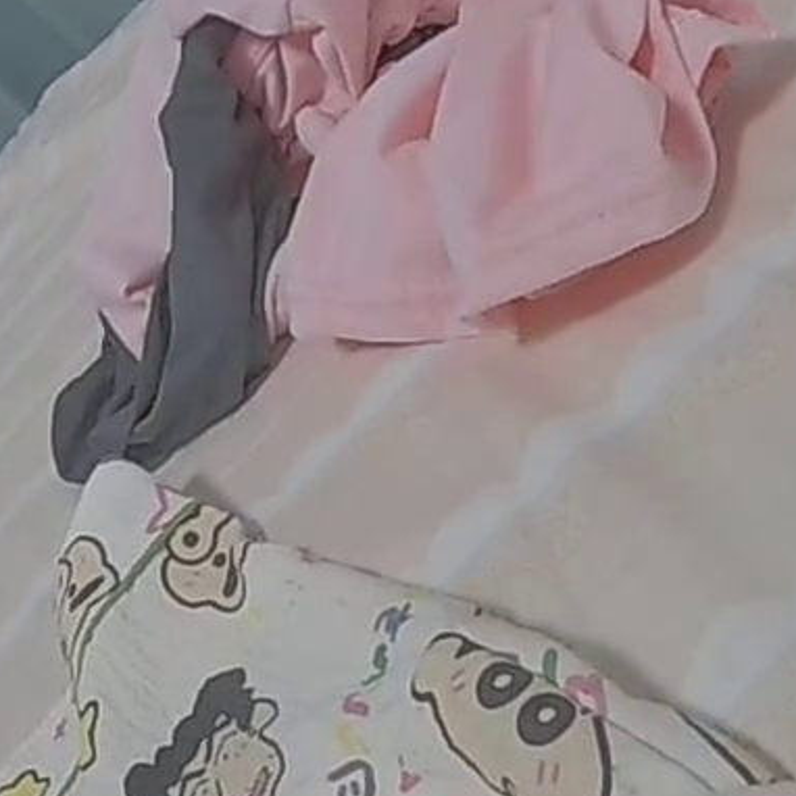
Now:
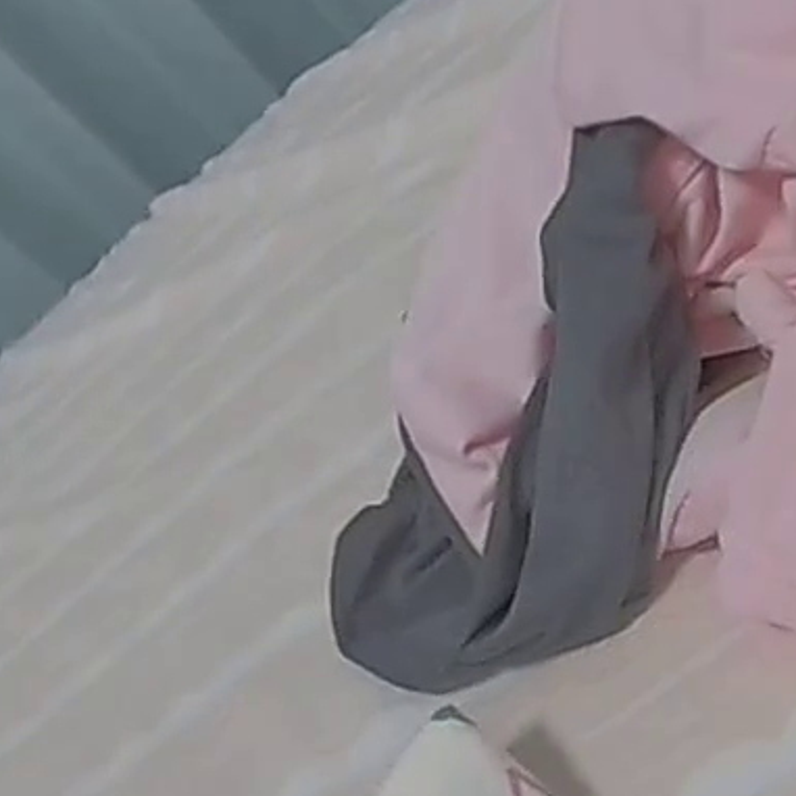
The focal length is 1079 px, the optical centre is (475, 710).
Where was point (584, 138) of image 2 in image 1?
[184, 43]
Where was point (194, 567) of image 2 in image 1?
out of view
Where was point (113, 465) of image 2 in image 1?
out of view
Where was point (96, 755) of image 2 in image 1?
out of view
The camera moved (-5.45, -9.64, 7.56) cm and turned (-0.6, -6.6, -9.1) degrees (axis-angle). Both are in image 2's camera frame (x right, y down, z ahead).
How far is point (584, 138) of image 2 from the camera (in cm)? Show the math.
Match in image 1: (184, 43)
Lens distortion: too large to triangulate
Depth by eye ≈ 26.8 cm
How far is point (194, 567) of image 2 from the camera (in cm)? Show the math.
Match in image 1: out of view, so can't triangulate
Depth by eye ≈ 45.5 cm
